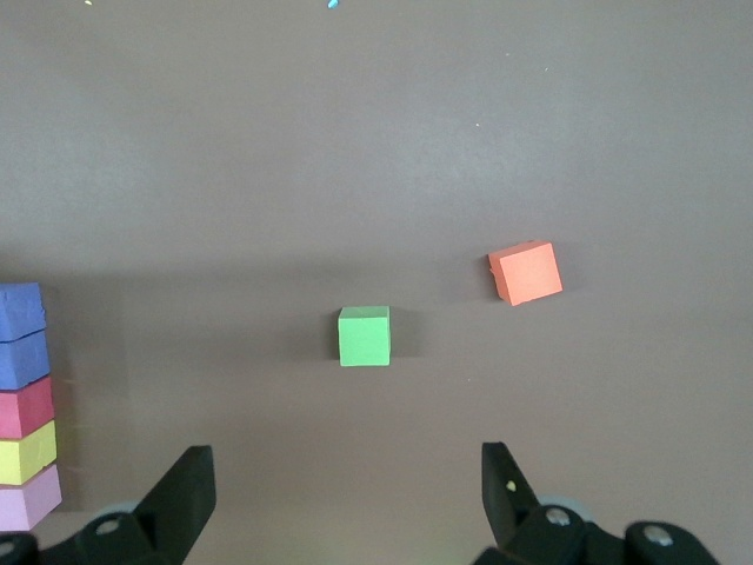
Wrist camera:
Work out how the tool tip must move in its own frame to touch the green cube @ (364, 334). Left by 0.1 inches / down by 1.7 inches / forward by 14.7 inches
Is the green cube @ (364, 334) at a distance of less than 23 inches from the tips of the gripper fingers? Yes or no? Yes
